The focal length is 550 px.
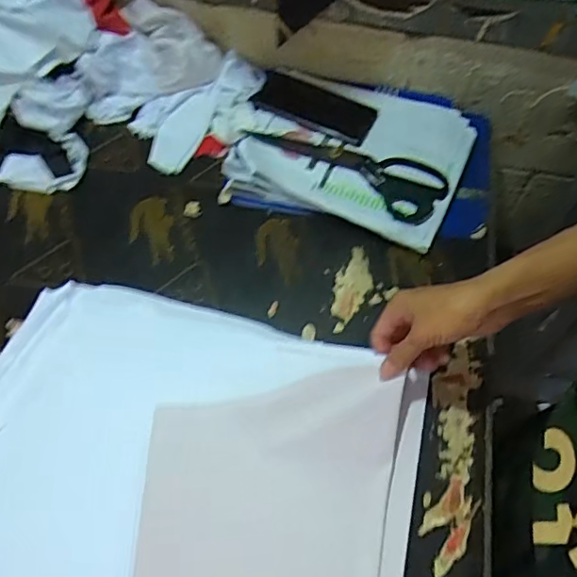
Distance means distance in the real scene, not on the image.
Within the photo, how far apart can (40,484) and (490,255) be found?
57.1cm

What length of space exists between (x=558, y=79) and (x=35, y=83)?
2.291 feet

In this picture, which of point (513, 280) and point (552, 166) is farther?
point (552, 166)

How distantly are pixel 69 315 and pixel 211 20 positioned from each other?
442 millimetres

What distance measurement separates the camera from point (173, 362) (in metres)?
0.59

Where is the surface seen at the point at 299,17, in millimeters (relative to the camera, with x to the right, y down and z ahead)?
(14, -359, 726)

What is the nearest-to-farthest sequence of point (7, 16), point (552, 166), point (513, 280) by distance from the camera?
point (513, 280)
point (7, 16)
point (552, 166)

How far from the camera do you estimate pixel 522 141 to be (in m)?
0.85

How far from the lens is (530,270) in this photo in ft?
1.57

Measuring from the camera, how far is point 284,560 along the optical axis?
537mm

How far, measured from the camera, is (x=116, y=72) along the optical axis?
0.76 meters

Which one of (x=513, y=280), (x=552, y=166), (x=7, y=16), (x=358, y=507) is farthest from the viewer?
(x=552, y=166)

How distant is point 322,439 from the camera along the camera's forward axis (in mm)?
564

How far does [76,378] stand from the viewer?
0.57m

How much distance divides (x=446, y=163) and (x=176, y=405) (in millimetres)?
467

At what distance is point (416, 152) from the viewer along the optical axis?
74.5 centimetres

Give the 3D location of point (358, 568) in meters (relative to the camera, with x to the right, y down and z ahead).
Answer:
(0.068, 0.271, 0.530)

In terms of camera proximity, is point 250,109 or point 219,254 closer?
point 219,254

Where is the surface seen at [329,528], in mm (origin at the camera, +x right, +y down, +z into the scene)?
(41, 238, 543)

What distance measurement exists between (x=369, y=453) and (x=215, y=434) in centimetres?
15.8

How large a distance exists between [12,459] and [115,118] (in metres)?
0.49

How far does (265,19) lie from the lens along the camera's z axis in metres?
0.73
